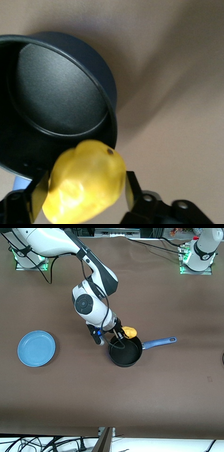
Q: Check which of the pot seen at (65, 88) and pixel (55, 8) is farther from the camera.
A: pot seen at (65, 88)
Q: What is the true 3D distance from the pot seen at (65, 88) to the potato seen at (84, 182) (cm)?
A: 14.0
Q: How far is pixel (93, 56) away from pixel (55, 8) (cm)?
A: 7.3
